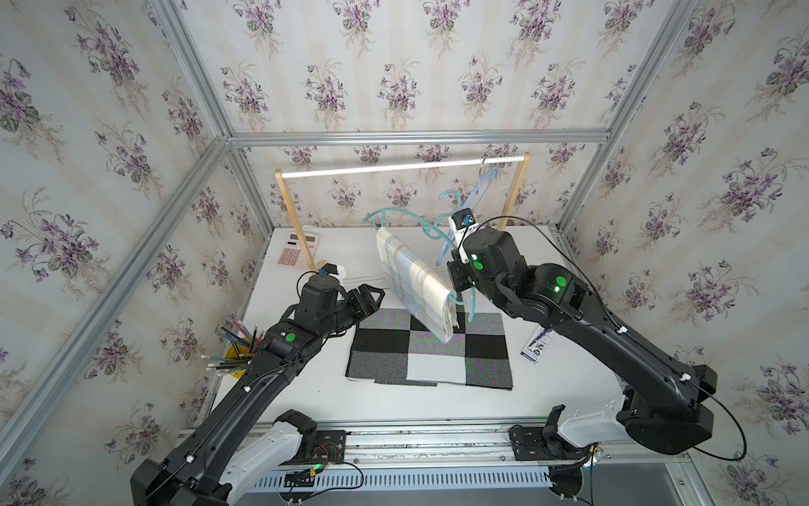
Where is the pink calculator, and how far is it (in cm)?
(292, 255), 111.7 cm
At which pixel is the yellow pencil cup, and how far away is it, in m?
(236, 347), 0.802 m
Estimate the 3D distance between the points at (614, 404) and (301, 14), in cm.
105.8
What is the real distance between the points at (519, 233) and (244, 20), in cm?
110.6
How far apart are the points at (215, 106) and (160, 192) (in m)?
0.311
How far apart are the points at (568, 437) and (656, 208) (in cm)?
64.7
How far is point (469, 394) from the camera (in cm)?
83.7
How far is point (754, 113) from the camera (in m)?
0.613
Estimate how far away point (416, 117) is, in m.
0.952
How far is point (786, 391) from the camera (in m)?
0.561
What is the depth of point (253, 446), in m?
0.553
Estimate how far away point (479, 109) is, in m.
0.936
